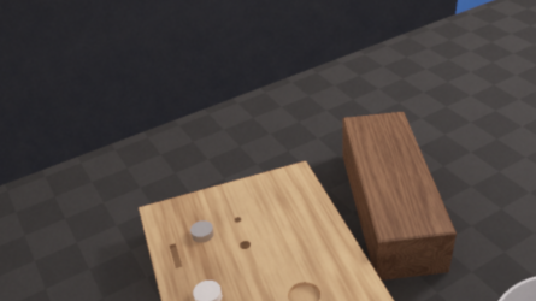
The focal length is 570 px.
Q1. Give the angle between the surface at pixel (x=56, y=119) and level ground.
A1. 90°.

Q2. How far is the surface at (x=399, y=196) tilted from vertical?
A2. 90°.

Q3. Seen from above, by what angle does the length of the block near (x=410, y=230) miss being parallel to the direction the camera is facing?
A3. 0°.

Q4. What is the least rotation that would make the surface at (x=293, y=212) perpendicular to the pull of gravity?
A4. 0°.

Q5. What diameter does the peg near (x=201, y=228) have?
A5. 0.7 inches.

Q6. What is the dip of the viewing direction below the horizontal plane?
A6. 38°.

